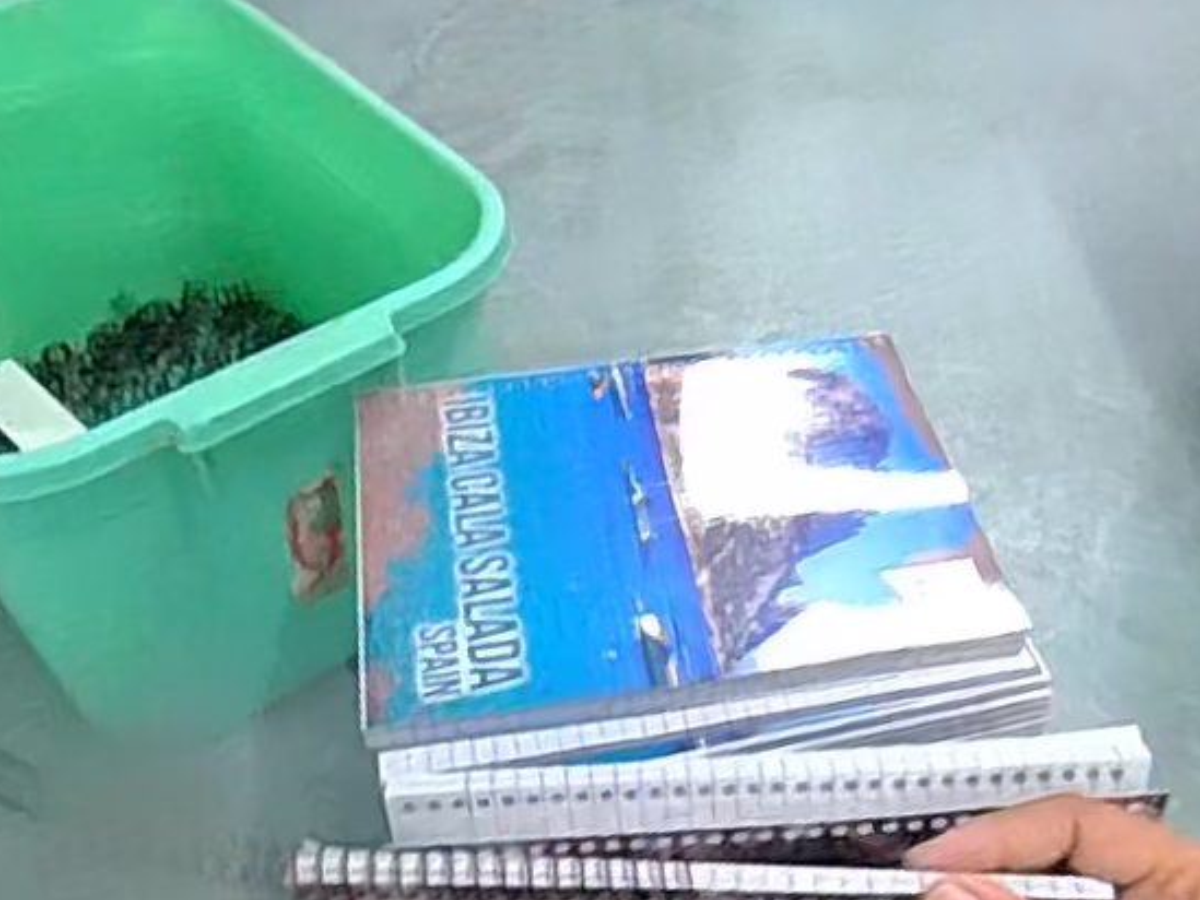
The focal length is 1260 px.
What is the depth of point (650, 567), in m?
0.404
